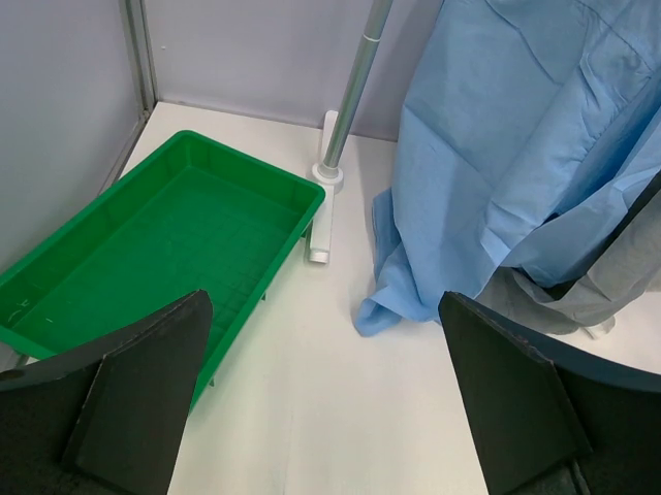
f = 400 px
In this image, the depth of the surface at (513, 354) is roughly 9.4 centimeters.
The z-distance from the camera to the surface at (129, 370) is 9.0 centimeters.
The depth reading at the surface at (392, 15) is 64.8 centimeters.
